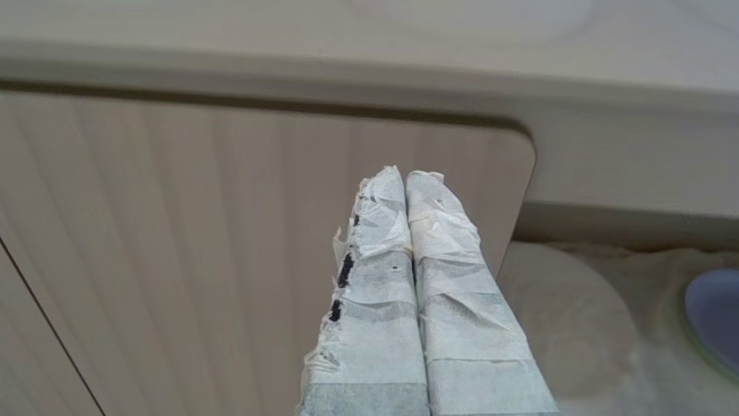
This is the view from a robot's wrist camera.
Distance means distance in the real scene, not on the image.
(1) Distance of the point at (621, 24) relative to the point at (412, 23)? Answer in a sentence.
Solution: The real-world distance between the point at (412, 23) and the point at (621, 24) is approximately 14.3 cm.
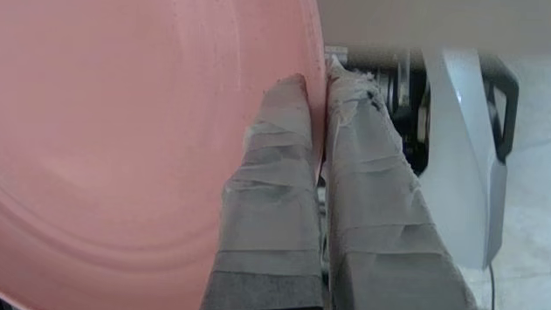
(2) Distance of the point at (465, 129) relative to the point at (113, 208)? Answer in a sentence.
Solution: The real-world distance between the point at (113, 208) and the point at (465, 129) is approximately 76.1 cm.
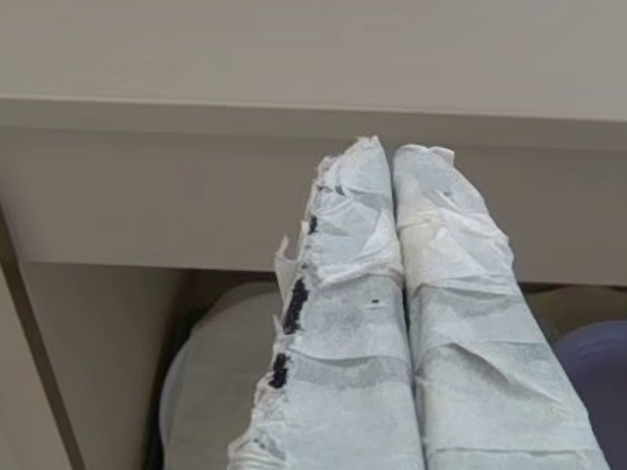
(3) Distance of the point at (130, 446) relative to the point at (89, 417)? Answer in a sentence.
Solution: The real-world distance between the point at (89, 417) and the point at (130, 446) is approximately 11.7 cm.
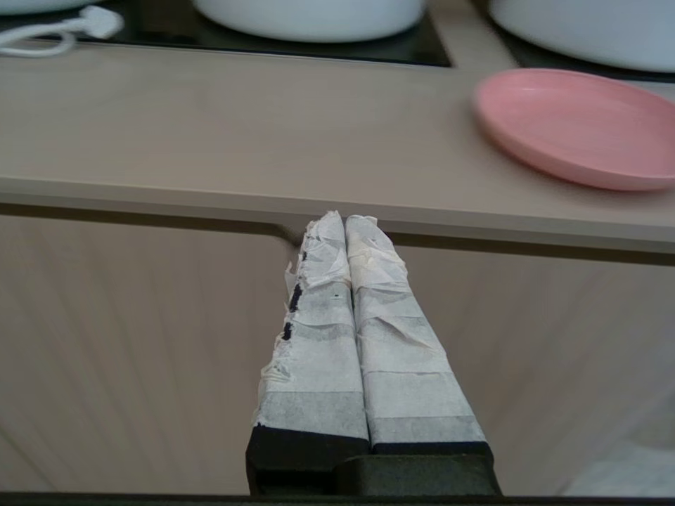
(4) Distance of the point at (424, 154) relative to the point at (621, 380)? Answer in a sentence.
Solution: The real-world distance between the point at (621, 380) and the point at (424, 154) is approximately 31.3 cm.
